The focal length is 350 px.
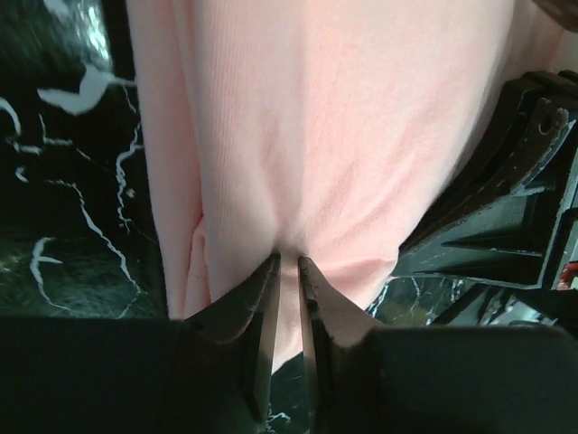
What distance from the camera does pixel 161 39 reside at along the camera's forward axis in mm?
90

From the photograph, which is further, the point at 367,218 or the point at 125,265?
the point at 367,218

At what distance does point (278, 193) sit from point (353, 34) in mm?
66

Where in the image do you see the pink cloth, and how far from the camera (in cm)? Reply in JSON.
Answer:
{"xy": [298, 136], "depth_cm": 13.7}

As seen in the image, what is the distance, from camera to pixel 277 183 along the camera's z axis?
0.137 meters

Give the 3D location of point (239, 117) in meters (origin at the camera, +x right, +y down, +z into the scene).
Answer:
(-0.016, -0.033, 0.112)

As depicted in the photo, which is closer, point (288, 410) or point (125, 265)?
point (125, 265)

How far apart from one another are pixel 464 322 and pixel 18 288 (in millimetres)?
488

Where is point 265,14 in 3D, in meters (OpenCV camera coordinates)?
(-0.007, -0.062, 0.105)

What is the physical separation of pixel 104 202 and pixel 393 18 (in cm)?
12.5

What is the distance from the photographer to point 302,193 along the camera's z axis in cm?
15.0

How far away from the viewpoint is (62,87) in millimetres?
84

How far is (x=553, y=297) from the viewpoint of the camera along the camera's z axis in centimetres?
48.0

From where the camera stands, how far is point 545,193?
0.175 m

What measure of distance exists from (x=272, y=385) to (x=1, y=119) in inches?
7.82

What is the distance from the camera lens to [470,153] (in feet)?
0.654

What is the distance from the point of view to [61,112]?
0.284 feet

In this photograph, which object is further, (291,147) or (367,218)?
(367,218)
